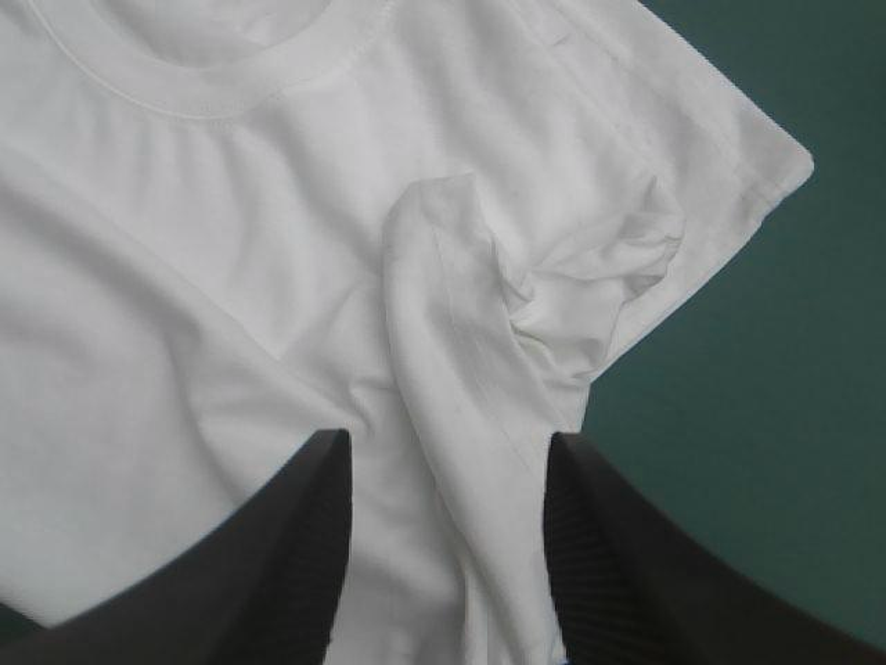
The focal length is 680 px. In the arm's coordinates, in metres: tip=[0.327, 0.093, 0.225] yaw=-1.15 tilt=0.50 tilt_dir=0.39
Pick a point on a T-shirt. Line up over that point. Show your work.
T-shirt: at (389, 220)
Where the gripper would land: (435, 437)
Error right in the picture ≈ -0.021 m
Error up in the picture ≈ 0.084 m
Picture right, in the arm's axes = (cos(yaw), sin(yaw)) = (cos(-1.15), sin(-1.15)) = (0.408, -0.913)
Picture up, in the arm's axes = (-sin(yaw), cos(yaw)) = (0.913, 0.408)
Move = error right × picture right + error up × picture up = -0.021 × (0.408, -0.913) + 0.084 × (0.913, 0.408) = (0.068, 0.053) m
New position = tip + move = (0.327, 0.093) + (0.068, 0.053) = (0.395, 0.146) m
Distance to move = √(0.068² + 0.053²) = 0.086 m
Lined up before moving (within 0.02 m)? 0.086 ≥ 0.02, so no
